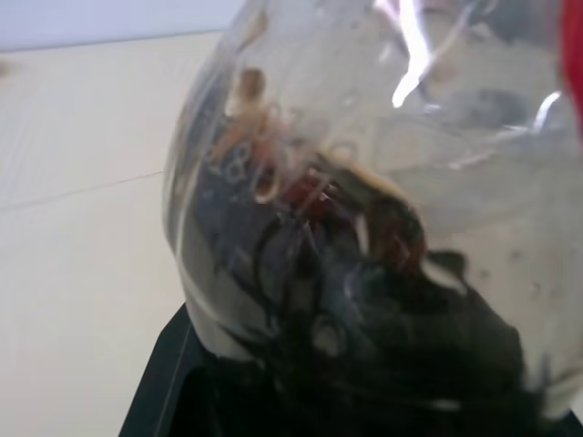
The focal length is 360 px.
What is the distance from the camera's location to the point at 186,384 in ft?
0.210

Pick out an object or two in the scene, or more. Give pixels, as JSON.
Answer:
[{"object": "drink", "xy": [364, 309]}]

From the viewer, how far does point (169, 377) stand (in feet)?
0.204

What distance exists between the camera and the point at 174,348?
6.8 centimetres
